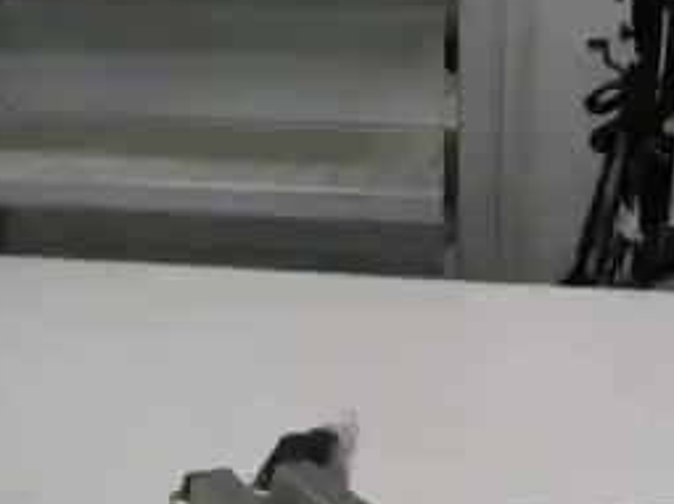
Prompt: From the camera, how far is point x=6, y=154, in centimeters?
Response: That's 142.5 centimeters.

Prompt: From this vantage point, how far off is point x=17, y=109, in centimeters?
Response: Somewhere near 167.6 centimeters.

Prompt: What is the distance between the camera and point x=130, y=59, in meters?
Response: It's about 1.591 meters away.

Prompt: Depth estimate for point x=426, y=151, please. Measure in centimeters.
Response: About 134.9 centimeters from the camera.

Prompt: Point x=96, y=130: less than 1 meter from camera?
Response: No

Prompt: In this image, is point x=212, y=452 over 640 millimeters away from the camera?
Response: No

